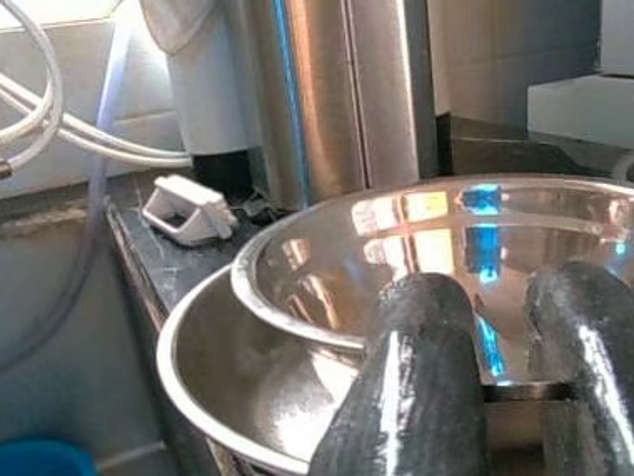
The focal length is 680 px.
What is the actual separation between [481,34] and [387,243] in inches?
18.35

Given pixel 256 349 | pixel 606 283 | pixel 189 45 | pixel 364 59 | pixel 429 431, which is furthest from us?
pixel 189 45

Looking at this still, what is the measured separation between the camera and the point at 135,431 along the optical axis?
0.57 m

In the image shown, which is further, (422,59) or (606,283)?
(422,59)

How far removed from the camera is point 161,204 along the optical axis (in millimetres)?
429

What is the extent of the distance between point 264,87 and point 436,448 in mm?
340

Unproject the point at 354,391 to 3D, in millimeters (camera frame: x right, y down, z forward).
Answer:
(4, 16, 68)

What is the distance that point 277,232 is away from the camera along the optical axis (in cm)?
22.4

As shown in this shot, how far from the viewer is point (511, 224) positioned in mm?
221

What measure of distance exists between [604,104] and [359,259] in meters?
0.39

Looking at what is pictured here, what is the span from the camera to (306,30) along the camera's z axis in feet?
1.18

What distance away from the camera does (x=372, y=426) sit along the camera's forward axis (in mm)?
62

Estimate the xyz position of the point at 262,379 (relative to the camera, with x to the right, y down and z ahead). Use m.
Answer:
(-0.016, 0.044, 0.205)

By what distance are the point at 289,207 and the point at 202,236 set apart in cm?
5.2

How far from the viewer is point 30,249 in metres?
0.52

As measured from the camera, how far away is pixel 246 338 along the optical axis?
0.22m

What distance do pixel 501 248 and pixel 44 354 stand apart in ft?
1.41

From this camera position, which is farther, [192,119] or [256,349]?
[192,119]

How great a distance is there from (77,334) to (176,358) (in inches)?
15.47

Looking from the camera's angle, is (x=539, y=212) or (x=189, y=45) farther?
(x=189, y=45)

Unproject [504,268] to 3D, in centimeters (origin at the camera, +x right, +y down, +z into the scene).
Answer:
(6.3, 1.0, 21.7)

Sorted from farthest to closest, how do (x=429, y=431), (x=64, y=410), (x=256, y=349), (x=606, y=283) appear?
1. (x=64, y=410)
2. (x=256, y=349)
3. (x=606, y=283)
4. (x=429, y=431)

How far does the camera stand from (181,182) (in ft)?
1.39
